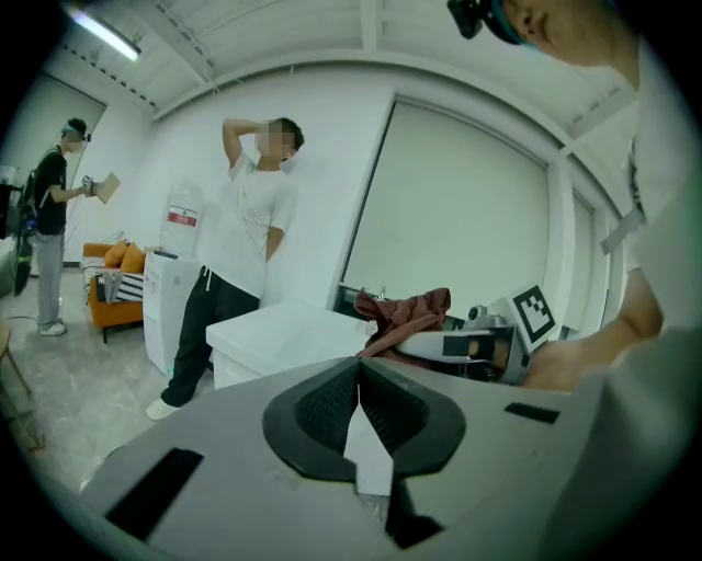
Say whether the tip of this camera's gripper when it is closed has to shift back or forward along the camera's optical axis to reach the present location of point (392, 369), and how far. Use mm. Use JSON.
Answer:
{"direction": "back", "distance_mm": 22}

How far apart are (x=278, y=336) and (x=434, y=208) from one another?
111.9 cm

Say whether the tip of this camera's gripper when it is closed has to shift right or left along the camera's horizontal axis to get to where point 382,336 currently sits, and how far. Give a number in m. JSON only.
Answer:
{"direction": "right", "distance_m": 0.024}

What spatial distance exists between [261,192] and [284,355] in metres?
0.724

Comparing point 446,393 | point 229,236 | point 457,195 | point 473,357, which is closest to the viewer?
point 446,393

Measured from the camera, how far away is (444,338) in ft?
0.495

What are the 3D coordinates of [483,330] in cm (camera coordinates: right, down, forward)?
(13.3, 5.4, 14.2)

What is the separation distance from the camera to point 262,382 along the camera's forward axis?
6.8cm

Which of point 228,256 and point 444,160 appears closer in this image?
point 228,256

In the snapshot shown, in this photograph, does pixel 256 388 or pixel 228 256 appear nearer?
pixel 256 388

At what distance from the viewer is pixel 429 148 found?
3.207ft

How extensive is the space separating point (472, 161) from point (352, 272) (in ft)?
4.095

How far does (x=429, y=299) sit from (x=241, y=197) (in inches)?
35.26

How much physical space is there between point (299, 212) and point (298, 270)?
328mm

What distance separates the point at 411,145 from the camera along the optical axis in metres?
0.989

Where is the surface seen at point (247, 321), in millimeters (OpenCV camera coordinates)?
(-376, 153, 513)

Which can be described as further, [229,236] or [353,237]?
[353,237]

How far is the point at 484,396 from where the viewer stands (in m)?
0.053

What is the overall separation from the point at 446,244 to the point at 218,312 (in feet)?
4.392

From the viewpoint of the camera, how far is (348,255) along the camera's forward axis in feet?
3.359

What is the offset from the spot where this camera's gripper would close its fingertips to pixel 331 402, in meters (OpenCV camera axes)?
(-0.020, 0.013, -0.034)

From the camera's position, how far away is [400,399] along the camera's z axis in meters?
0.066

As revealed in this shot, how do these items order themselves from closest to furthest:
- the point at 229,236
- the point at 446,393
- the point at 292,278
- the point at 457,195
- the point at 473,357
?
the point at 446,393 → the point at 473,357 → the point at 229,236 → the point at 292,278 → the point at 457,195

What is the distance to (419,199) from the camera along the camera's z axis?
0.987 meters

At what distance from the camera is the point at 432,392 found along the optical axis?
62mm

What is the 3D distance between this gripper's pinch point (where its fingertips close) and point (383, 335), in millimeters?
77

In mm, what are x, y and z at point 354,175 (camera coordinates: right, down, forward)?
(2, -589, 863)
